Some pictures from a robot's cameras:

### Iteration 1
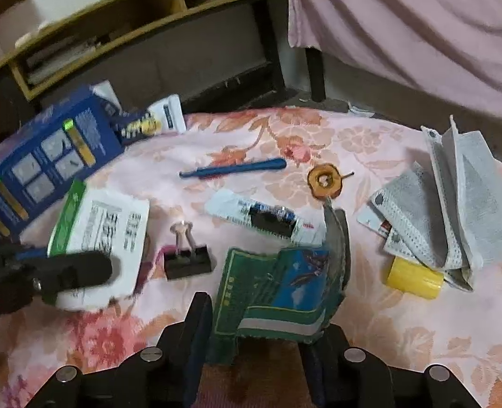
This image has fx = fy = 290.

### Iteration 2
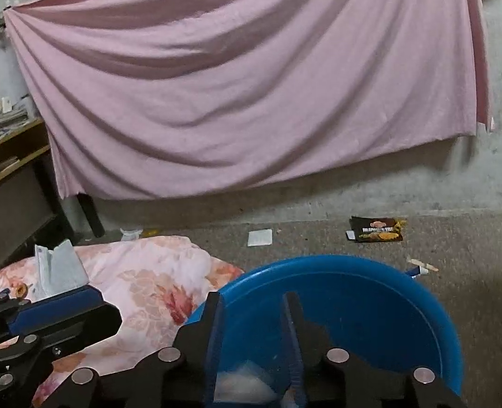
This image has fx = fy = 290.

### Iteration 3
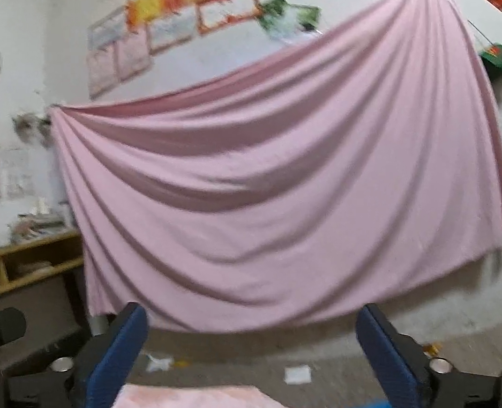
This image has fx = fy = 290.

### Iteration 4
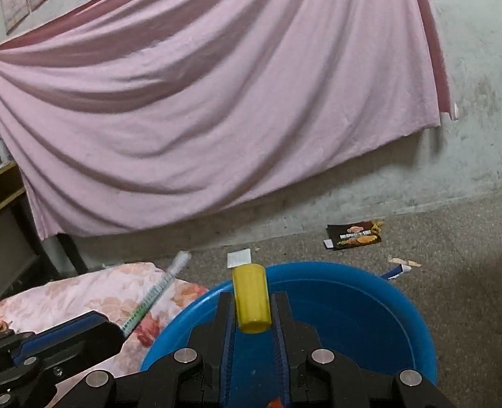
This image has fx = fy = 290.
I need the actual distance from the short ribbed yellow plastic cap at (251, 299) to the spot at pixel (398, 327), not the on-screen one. 17.2 centimeters
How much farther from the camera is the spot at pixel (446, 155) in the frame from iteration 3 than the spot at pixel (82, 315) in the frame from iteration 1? 66.8 centimeters
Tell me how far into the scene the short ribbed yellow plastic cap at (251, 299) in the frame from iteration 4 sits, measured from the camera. 11.3 centimeters
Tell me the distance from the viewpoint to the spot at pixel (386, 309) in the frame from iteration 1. 12.0 centimeters
